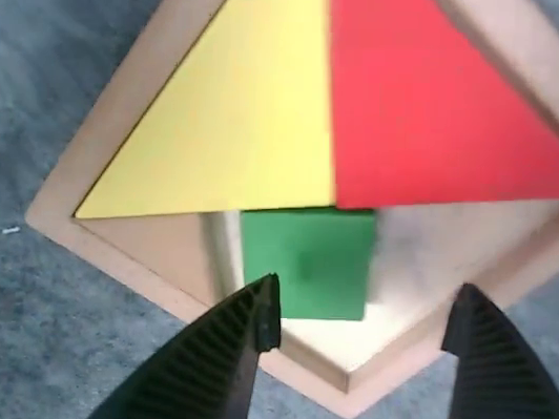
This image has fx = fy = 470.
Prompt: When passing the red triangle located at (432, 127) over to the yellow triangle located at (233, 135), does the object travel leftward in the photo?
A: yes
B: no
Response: A

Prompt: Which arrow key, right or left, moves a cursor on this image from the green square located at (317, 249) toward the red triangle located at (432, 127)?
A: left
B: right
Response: B

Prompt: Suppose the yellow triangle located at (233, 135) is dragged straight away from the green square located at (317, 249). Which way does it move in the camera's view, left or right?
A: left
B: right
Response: A

